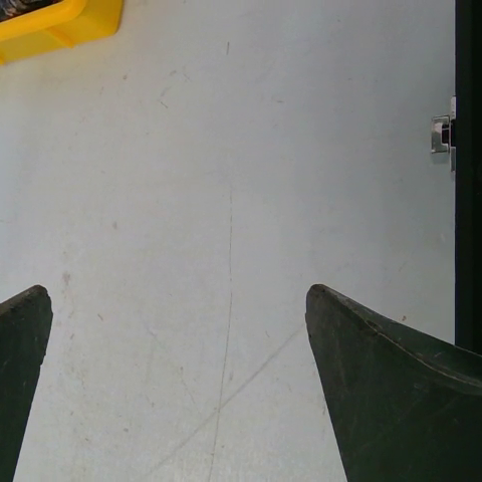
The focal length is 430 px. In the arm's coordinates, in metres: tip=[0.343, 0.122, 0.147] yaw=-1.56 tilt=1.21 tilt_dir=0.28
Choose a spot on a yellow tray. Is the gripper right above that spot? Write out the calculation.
Yellow tray: pixel (20, 35)
Spot straight below the gripper: (314, 314)
Gap right in the picture ≈ -0.254 m
Gap up in the picture ≈ 0.283 m
Picture right, in the arm's axes = (cos(yaw), sin(yaw)) = (cos(-1.56), sin(-1.56)) = (0.011, -1.000)
Picture up, in the arm's axes = (-sin(yaw), cos(yaw)) = (1.000, 0.011)
Move = gap right × picture right + gap up × picture up = -0.254 × (0.011, -1.000) + 0.283 × (1.000, 0.011) = (0.280, 0.257) m
Target = tip + move = (0.343, 0.122) + (0.280, 0.257) = (0.623, 0.379) m
Distance to move = √(0.280² + 0.257²) = 0.380 m
Lined up (within 0.02 m)? 0.380 ≥ 0.02, so no
